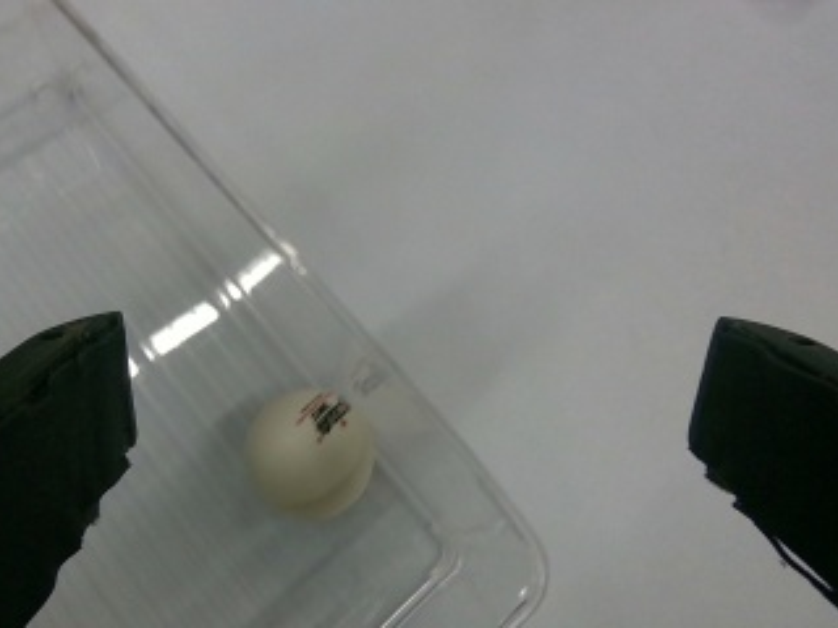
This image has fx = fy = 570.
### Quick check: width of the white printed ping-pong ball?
around 37 mm

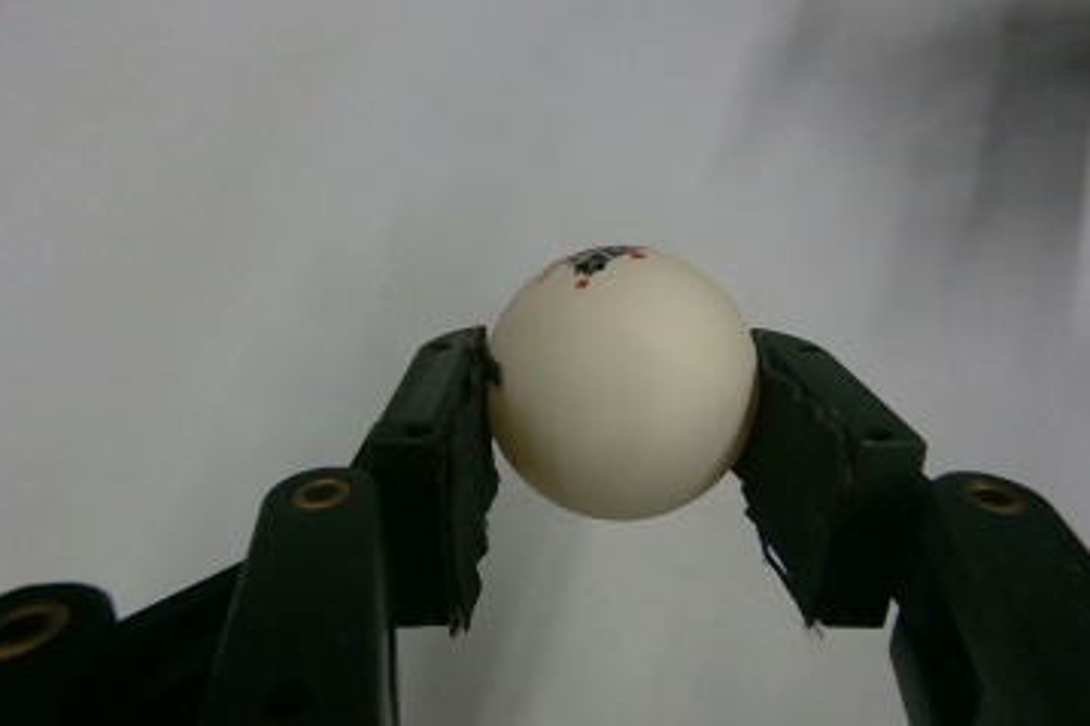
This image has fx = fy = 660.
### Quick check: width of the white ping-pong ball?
around 31 mm

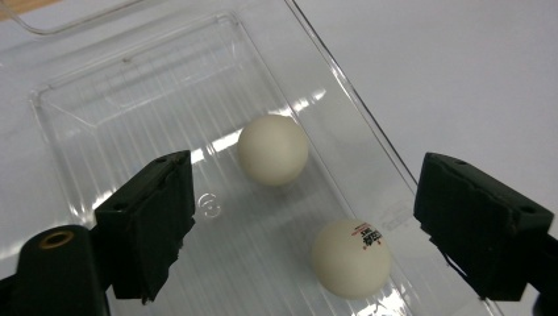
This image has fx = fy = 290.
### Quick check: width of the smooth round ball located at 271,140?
around 39 mm

